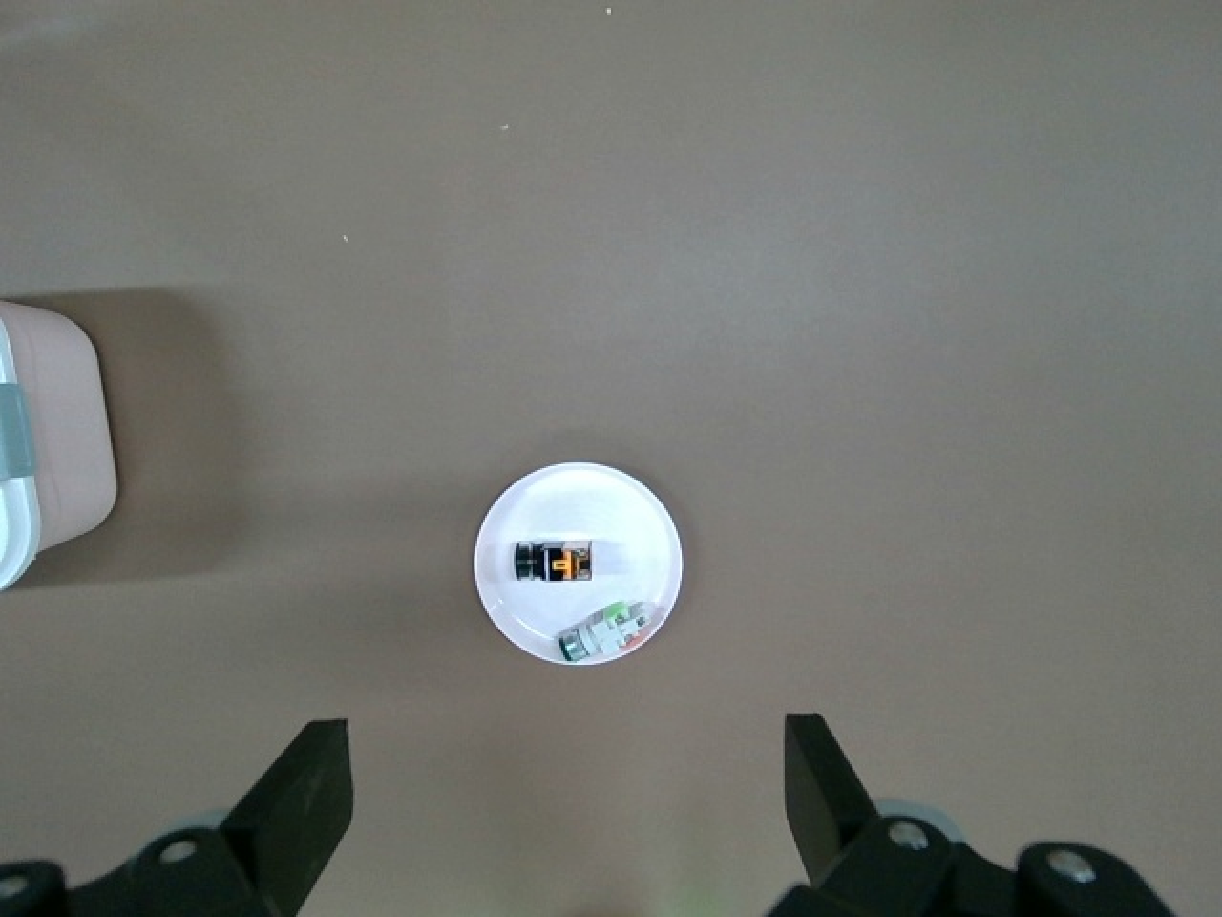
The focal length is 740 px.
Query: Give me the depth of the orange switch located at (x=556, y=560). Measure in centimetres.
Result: around 64.8 cm
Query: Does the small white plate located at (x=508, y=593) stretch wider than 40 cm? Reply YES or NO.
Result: NO
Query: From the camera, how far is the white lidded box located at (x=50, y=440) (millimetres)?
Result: around 547 mm
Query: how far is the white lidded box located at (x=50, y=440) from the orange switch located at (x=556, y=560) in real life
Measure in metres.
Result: around 0.398 m
